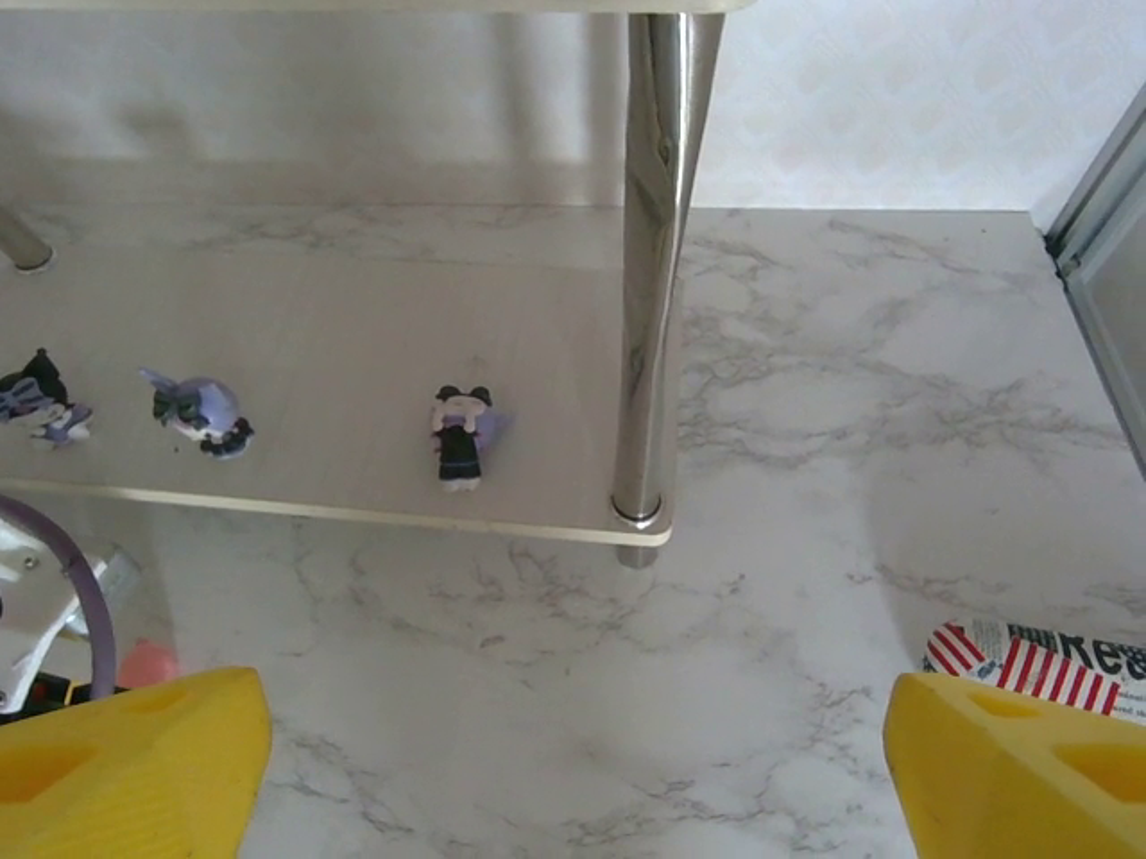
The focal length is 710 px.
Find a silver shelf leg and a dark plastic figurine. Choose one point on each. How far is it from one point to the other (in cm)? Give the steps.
Silver shelf leg: pixel (670, 45), depth ~ 17.0 cm
Dark plastic figurine: pixel (197, 407), depth ~ 37.6 cm
Difference across the image ~ 23.8 cm
Depth difference = 37.6 - 17.0 = 20.6 cm
Total distance = sqrt(difference across the image**2 + depth difference**2) = sqrt(23.8**2 + 20.6**2) = 31.5 cm
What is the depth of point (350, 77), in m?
0.54
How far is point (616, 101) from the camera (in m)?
0.54
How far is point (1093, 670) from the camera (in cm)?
35.9
